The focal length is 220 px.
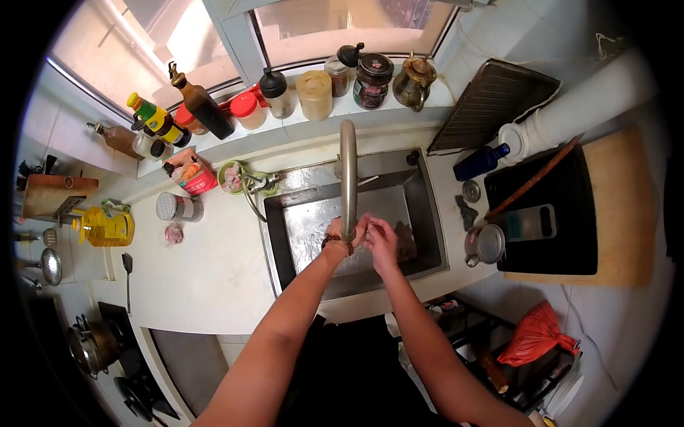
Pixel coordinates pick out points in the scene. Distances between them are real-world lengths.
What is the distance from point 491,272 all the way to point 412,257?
0.35 metres

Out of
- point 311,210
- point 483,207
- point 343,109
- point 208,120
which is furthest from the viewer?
point 311,210

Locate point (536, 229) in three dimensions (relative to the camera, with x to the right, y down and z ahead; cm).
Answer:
(60.4, 6.7, 50.3)

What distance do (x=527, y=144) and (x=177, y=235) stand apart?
1.16 m

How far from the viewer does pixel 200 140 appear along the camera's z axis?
0.53 m

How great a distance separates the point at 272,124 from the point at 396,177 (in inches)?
21.38

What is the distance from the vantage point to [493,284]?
2.912ft

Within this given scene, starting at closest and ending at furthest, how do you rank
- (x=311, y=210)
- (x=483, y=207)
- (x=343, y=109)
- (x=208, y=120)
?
(x=208, y=120) → (x=343, y=109) → (x=483, y=207) → (x=311, y=210)

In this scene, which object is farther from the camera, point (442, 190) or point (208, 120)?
point (442, 190)

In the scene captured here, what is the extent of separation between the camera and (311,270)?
1.343 ft

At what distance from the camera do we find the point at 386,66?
416mm

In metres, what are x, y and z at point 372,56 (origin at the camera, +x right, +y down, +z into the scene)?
(0.060, -0.359, 0.424)

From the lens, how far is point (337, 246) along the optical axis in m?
0.48

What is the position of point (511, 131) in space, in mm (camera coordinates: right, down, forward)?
(472, -224, 472)

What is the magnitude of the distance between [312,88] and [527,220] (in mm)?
738

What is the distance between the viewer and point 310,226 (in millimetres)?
894

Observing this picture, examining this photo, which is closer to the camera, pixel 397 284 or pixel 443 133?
pixel 397 284

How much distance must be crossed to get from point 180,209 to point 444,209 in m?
0.87

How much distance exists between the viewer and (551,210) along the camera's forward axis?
44.3cm

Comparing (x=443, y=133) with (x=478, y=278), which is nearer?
(x=443, y=133)

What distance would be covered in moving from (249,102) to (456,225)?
29.22 inches

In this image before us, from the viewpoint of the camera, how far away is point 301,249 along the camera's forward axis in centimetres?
88.7

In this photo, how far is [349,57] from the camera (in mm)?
418
